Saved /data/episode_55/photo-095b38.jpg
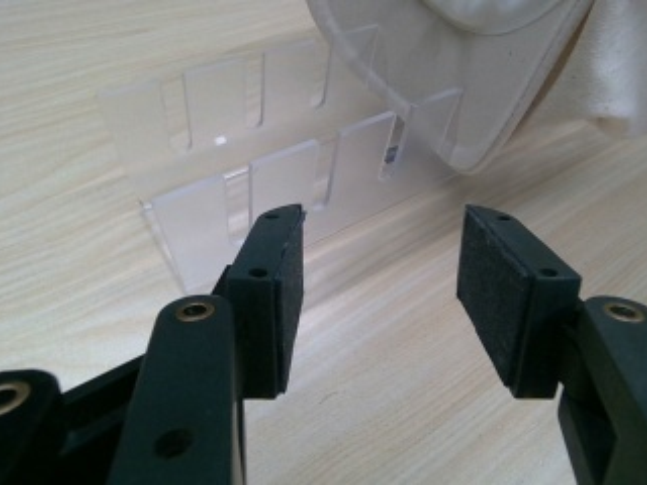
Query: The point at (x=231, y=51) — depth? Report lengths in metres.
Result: 0.331m
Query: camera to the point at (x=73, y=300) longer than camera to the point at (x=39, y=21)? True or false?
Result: false
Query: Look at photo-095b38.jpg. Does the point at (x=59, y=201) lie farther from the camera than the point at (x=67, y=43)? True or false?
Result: false
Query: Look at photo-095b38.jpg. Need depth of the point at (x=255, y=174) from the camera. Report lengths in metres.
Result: 0.165m
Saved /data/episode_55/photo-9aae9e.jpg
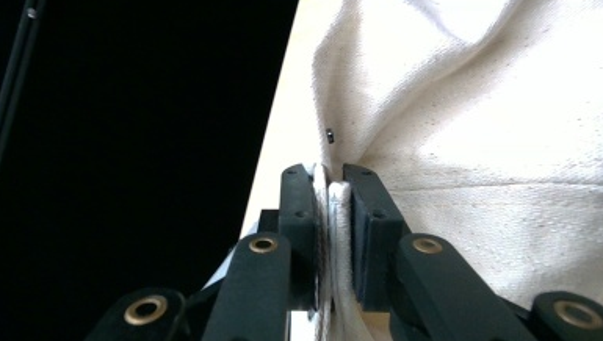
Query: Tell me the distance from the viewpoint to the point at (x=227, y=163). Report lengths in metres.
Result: 1.239m
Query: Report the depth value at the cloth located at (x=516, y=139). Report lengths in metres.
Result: 0.150m
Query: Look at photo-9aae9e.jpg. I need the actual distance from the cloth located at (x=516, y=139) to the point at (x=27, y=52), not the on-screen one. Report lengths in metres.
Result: 1.141m
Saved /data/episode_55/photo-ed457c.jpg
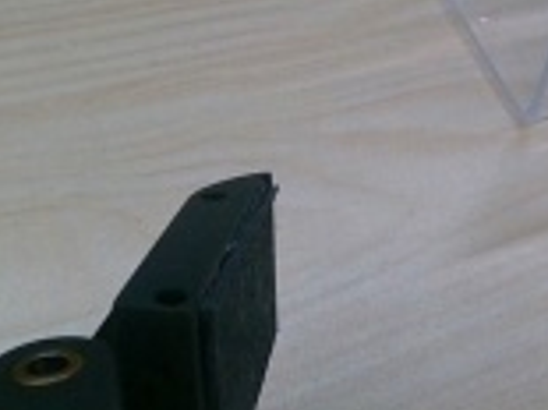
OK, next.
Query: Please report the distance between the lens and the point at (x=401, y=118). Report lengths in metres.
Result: 0.192m
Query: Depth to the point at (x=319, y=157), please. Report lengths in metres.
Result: 0.185m
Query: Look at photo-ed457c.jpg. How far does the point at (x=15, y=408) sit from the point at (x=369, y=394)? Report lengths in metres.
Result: 0.093m
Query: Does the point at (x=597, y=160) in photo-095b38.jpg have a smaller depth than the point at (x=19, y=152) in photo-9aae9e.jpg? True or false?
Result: true
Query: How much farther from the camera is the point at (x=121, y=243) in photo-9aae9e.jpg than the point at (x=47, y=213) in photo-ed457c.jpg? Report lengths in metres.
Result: 0.876m
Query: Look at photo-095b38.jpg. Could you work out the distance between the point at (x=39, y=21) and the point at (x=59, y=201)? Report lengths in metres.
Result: 0.192m
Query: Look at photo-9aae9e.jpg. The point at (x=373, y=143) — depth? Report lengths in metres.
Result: 0.165m
